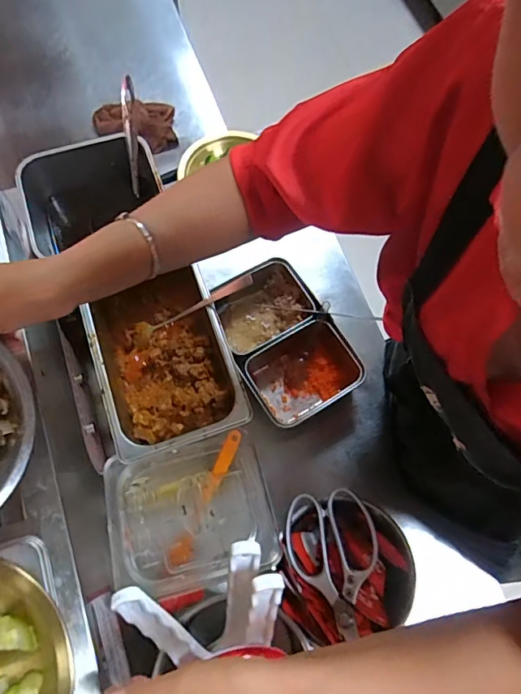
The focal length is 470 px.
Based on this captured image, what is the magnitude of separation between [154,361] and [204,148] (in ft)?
1.25

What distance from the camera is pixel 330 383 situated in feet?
2.14

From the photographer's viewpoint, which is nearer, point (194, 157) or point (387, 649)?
point (387, 649)

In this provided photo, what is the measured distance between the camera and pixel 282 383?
66.2 cm

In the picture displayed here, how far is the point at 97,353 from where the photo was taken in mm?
577

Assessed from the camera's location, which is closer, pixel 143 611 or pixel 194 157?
pixel 143 611

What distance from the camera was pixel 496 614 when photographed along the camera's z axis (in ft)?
1.14

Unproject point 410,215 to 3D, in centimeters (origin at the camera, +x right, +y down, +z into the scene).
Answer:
(11.0, -9.7, 34.3)

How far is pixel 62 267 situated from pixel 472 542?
1.757 ft

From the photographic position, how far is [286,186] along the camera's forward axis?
0.38 meters

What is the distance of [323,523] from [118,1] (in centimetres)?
112.1

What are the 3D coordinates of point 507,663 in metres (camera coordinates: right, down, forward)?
(0.167, 0.214, 0.316)

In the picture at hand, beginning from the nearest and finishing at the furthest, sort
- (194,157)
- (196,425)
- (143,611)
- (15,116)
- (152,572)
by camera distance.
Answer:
(143,611) → (152,572) → (196,425) → (194,157) → (15,116)

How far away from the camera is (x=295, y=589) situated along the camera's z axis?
1.602 ft

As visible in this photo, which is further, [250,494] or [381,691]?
[250,494]

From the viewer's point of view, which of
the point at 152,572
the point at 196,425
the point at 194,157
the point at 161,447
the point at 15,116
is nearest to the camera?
the point at 152,572

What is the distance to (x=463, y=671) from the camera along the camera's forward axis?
313mm

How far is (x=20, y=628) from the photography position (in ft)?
1.19

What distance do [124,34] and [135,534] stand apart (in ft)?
3.19

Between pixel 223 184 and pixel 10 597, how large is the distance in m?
0.38

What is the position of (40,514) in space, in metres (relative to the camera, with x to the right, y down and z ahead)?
(-0.185, 0.141, 0.395)

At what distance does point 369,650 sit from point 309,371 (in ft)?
1.25

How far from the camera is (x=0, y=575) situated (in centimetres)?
37.7
